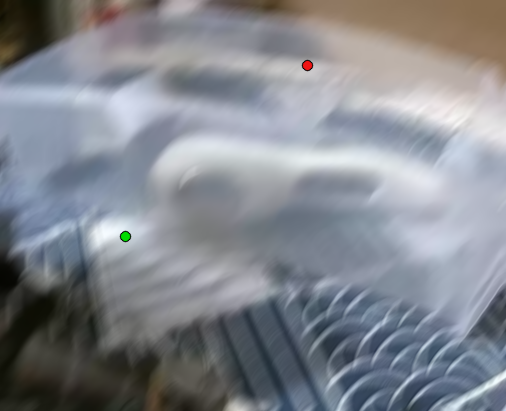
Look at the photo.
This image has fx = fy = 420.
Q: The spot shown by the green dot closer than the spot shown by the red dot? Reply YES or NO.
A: YES
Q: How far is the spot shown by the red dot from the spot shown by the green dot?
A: 19.0 cm
